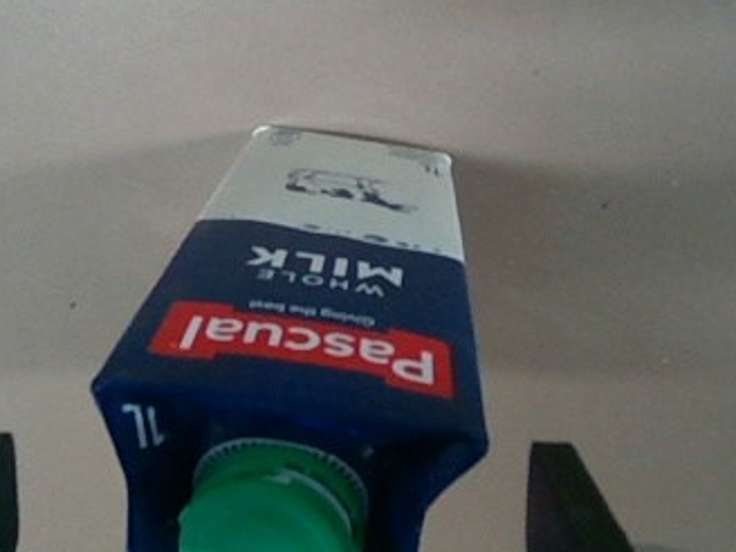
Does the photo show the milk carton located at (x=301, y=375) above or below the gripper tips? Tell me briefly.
In the photo, the milk carton located at (x=301, y=375) is above the gripper tips.
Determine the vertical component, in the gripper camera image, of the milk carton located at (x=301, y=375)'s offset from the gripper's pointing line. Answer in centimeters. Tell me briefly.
Offset is 2.3 centimetres up.
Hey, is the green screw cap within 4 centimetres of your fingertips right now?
Yes.
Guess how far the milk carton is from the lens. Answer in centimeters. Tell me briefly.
Estimated at 15.8 centimetres.
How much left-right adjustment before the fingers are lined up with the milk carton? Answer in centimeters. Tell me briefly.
From here, 0.6 centimetres to the right.
